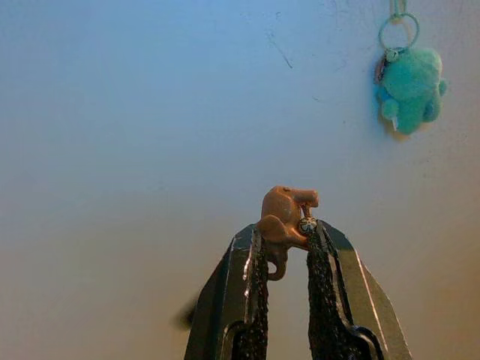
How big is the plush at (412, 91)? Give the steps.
Actual size ≈ 8.7 cm
Edge pixels: (412, 49), (412, 132)
Size in the image = 132 - 49 = 83 px
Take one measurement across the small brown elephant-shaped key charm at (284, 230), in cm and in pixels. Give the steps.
Actual size ≈ 3.6 cm
Edge pixels: (278, 280), (291, 187)
Size in the image = sqrt((291 - 278)^2 + (280 - 187)^2) = 94 px
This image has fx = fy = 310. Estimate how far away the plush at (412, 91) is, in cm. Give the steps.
Depth = focal length * actual size / size in the image = 310 * 8.7 / 83 = 32.5 cm
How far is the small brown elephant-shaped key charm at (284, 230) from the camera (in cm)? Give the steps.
Depth = focal length * actual size / size in the image = 310 * 3.6 / 94 = 11.9 cm
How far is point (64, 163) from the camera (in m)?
0.255
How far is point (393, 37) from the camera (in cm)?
32.4
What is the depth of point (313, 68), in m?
0.305
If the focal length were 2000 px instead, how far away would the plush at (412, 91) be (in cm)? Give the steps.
Depth = focal length * actual size / size in the image = 2000 * 8.7 / 83 = 209.6 cm
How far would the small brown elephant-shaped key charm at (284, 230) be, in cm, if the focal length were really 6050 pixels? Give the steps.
Depth = focal length * actual size / size in the image = 6050 * 3.6 / 94 = 231.7 cm
